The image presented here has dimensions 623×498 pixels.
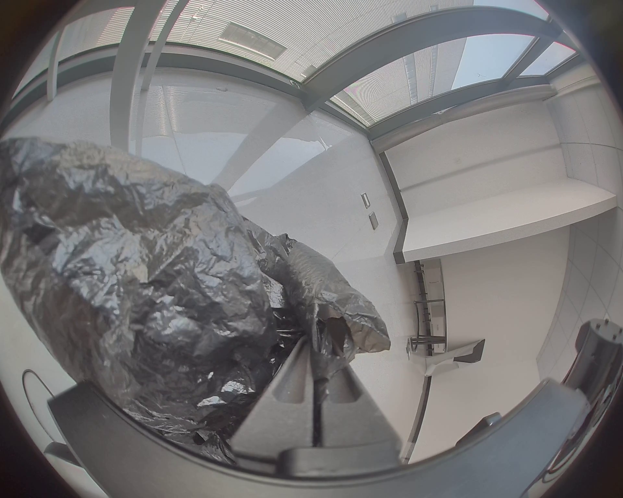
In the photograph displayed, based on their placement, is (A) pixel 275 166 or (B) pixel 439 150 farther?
(B) pixel 439 150

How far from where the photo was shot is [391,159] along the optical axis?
202.2 cm

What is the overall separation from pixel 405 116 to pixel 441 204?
4.059ft

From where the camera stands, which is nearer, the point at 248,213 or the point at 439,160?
the point at 248,213

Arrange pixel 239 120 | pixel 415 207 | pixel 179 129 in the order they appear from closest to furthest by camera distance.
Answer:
pixel 179 129 < pixel 239 120 < pixel 415 207

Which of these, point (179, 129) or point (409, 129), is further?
point (409, 129)

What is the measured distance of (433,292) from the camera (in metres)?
2.191

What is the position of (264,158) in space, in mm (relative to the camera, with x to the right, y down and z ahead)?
(-167, -326, 533)

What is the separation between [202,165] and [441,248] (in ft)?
5.478

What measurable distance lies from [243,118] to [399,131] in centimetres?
192.8

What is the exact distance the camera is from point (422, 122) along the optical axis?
4.613ft

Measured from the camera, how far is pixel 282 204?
1.846 feet

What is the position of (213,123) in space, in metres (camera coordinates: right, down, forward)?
(-0.302, -0.392, 0.393)

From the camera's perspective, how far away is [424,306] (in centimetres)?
233.1

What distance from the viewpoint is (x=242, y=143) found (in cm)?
47.0

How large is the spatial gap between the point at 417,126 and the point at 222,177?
86.11 inches

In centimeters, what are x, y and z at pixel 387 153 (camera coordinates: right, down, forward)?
(104.3, -134.9, 200.6)

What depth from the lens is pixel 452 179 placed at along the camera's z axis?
1684mm

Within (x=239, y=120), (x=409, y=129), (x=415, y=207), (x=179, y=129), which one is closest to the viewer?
(x=179, y=129)

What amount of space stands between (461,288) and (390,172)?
198.0 centimetres

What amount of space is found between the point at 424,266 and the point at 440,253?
108.4 cm

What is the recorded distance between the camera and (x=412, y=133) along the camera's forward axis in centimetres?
154.1

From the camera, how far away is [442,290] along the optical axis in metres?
2.093
